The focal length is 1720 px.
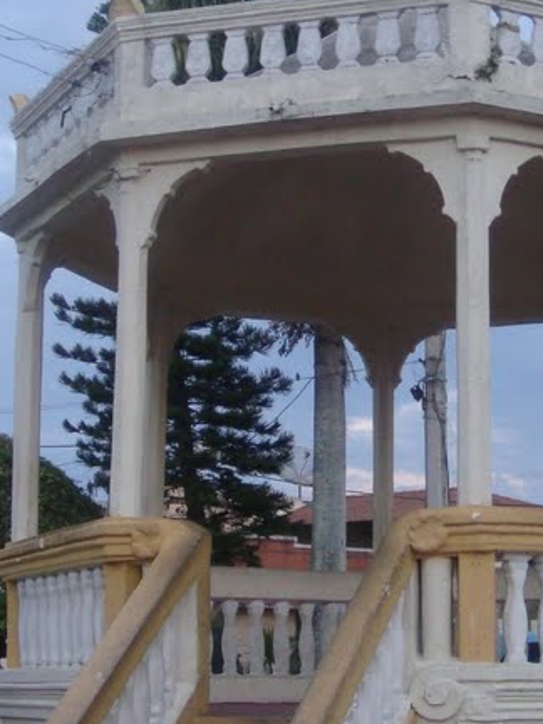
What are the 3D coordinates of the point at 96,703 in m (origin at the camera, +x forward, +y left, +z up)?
(7.60, 0.76, -1.49)

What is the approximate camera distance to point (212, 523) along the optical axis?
1037 inches

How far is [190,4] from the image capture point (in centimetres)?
1901

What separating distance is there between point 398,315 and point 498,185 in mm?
4421

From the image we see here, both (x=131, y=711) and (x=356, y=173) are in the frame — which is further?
(x=356, y=173)

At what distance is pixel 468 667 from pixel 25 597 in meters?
3.23

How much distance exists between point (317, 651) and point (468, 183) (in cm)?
383

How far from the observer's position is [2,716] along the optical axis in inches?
392

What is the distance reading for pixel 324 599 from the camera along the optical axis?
11.0 metres

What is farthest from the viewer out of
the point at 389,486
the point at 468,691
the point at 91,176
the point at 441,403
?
the point at 441,403

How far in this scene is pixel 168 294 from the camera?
39.6 ft

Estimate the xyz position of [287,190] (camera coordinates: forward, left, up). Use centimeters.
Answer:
(1056, -10, 105)

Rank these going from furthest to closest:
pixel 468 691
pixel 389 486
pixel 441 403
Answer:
pixel 441 403, pixel 389 486, pixel 468 691

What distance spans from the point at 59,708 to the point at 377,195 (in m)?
4.40

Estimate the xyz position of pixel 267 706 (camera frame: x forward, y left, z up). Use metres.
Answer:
(9.53, 0.02, -1.90)

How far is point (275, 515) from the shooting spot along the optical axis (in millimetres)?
26600

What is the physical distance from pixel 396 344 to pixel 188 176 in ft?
14.2

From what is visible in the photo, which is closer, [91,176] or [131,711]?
[131,711]

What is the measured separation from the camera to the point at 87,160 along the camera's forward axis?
929 centimetres

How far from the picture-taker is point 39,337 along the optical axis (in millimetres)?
10601

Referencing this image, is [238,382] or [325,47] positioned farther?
[238,382]

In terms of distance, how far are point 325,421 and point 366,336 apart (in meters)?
6.38

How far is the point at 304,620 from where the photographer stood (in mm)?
10867
